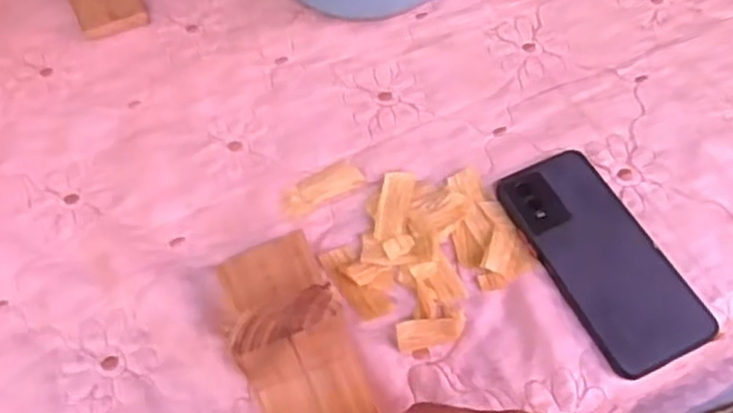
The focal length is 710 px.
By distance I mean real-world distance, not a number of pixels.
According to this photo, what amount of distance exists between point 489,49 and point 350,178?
0.599ft

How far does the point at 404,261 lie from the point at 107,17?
0.355 metres

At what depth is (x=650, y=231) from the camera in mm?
540

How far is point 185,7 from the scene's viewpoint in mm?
657

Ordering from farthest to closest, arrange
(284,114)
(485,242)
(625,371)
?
(284,114) → (485,242) → (625,371)

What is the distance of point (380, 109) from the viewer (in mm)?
596

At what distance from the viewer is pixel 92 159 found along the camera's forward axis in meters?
0.579

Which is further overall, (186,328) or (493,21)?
(493,21)

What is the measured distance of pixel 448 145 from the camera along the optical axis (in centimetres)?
57.6

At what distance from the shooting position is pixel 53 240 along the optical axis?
54.5 cm

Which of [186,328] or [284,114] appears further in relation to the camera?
[284,114]

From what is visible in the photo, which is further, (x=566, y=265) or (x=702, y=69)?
(x=702, y=69)

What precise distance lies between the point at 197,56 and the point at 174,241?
185mm

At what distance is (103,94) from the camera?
1.997ft

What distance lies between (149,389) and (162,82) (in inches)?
10.45

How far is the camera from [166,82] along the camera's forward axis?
61.5 centimetres

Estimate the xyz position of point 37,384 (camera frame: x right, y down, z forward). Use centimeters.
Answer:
(-22.6, 12.1, 49.4)

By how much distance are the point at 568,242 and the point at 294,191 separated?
20.6 centimetres

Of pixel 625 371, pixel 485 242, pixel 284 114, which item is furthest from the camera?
pixel 284 114

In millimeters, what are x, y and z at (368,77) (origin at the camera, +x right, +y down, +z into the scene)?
(1, -114, 613)

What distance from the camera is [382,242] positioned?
1.716 ft

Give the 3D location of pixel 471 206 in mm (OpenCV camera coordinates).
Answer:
(79, -2, 546)

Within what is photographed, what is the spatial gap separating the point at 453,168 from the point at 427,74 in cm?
10.0
